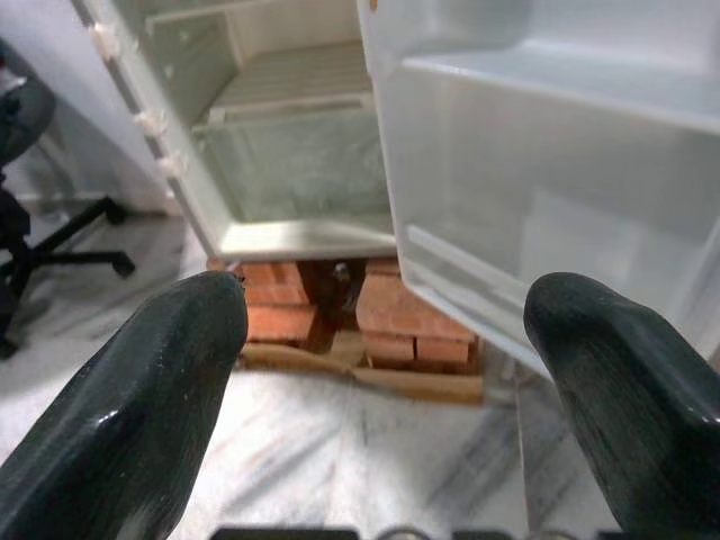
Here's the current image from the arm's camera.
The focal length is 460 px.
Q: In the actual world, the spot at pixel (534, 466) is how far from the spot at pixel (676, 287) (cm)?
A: 46.4 cm.
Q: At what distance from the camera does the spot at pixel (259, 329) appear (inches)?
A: 37.6 in.
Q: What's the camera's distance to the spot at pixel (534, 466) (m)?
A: 0.749 m.
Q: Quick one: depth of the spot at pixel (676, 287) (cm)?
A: 40.2 cm.
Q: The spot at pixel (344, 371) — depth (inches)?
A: 36.1 in.
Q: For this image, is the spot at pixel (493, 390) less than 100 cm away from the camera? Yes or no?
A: Yes.
